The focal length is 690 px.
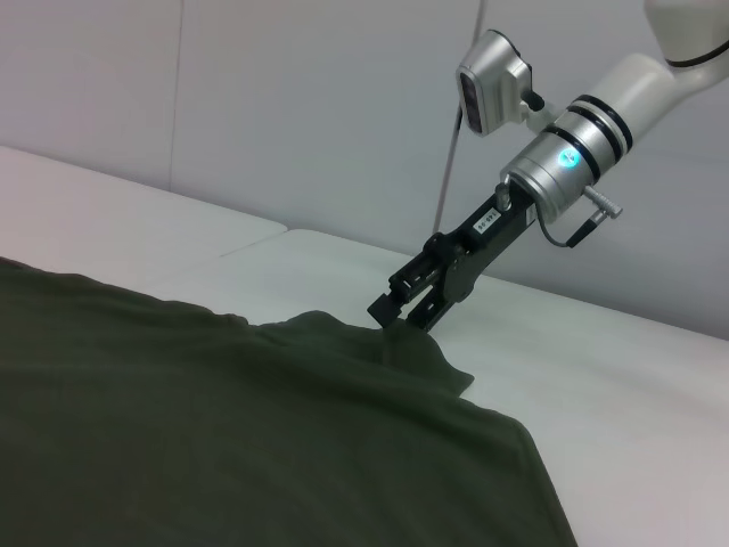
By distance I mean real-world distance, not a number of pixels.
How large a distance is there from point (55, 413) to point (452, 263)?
0.278m

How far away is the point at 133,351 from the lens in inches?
18.76

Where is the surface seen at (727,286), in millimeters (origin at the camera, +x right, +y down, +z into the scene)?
(375, 9, 710)

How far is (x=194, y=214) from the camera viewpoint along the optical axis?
833 millimetres

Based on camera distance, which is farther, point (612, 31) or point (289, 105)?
point (289, 105)

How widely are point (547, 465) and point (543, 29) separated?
0.464m

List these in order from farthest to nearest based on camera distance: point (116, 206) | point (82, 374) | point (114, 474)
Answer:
point (116, 206)
point (82, 374)
point (114, 474)

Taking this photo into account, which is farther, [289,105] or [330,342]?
[289,105]

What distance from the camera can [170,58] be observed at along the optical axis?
2.854 ft

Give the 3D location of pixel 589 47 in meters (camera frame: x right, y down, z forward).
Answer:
(0.230, -0.228, 0.694)

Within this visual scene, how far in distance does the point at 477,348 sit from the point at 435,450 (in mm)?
183

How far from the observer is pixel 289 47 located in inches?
31.87

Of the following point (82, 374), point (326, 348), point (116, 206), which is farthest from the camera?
point (116, 206)

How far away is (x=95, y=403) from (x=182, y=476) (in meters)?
0.086

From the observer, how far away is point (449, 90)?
2.472 ft

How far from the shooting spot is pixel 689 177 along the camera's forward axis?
69.4 cm

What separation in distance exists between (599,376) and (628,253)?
0.706ft

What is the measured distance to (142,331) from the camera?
509mm

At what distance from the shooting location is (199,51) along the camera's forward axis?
853mm

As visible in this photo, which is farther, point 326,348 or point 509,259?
point 509,259

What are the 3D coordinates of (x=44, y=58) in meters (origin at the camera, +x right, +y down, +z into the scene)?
(-0.414, -0.291, 0.932)

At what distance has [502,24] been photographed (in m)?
0.718

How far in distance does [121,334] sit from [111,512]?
0.630 feet
